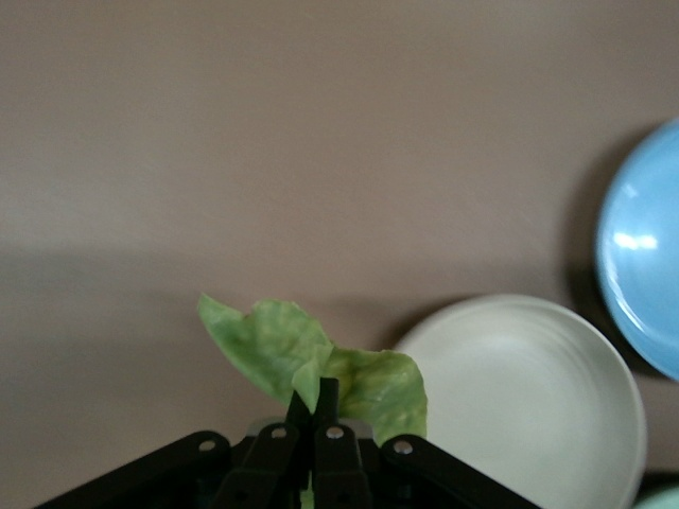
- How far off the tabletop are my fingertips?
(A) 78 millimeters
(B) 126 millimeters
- (B) 126 millimeters
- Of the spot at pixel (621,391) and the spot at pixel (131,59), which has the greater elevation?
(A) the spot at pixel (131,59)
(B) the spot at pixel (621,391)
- (B) the spot at pixel (621,391)
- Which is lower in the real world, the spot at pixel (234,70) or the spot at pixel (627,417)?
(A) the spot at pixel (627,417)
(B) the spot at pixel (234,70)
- (B) the spot at pixel (234,70)
